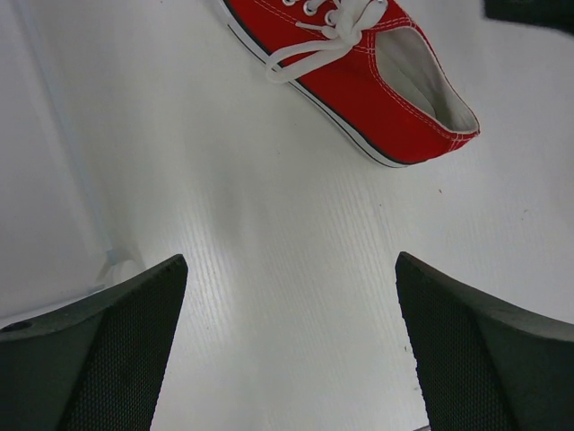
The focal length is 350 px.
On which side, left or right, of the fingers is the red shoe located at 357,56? Right, judging by the image.
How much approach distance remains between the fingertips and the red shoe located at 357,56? Still 14.7 centimeters.
